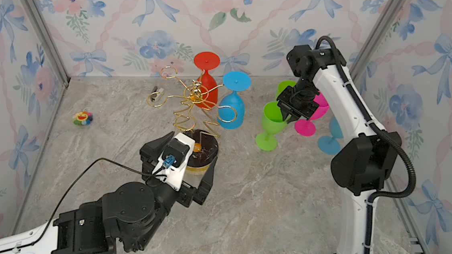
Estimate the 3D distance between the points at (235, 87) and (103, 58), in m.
0.629
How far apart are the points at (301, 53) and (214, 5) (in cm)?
39.1
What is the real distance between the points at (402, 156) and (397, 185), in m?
0.627
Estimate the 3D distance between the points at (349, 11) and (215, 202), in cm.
79.3
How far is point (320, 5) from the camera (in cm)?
102.0
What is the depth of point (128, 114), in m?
1.121
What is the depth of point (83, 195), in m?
0.921
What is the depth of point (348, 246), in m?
0.650
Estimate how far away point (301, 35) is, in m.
1.117
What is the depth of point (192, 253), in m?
0.819
